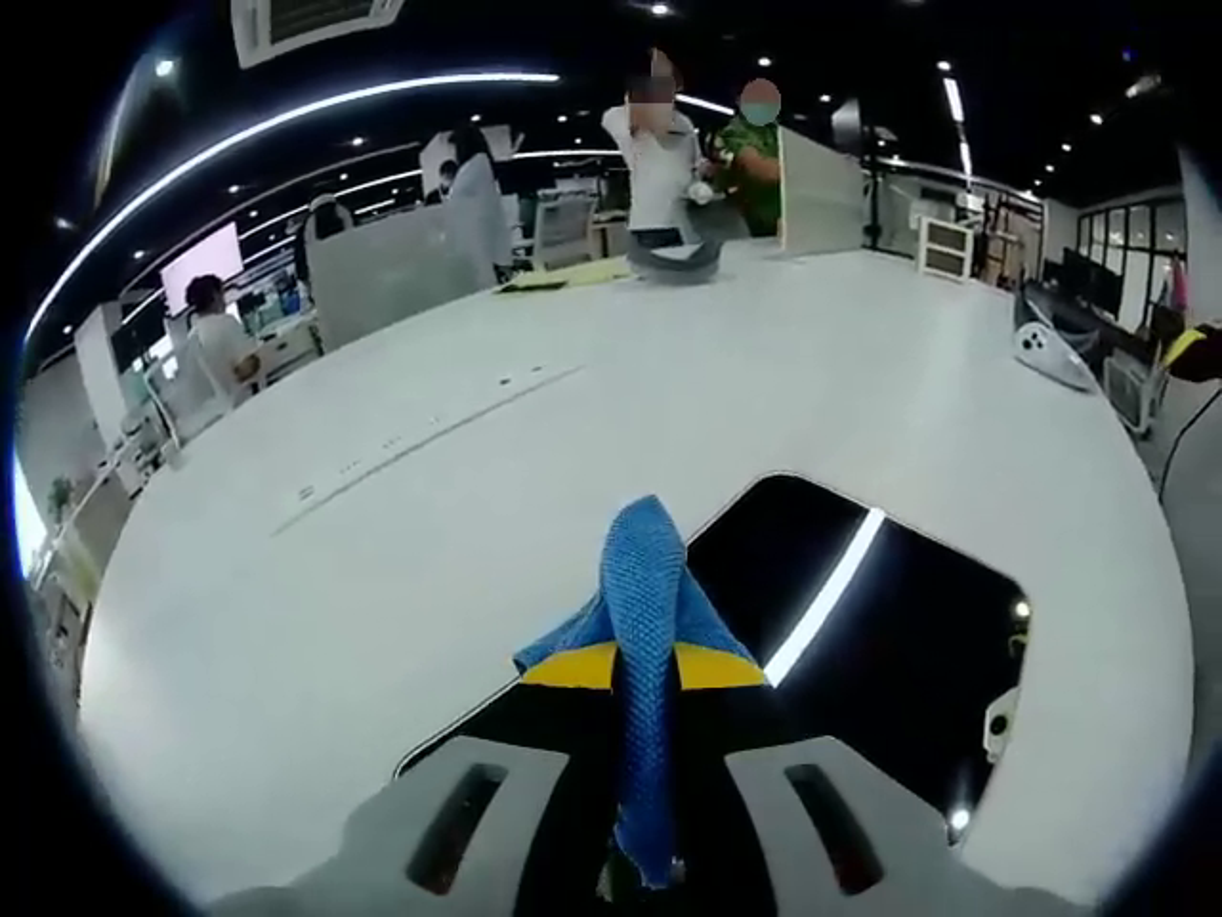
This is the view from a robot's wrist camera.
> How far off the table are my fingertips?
0.8 inches
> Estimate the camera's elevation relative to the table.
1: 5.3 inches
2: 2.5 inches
1
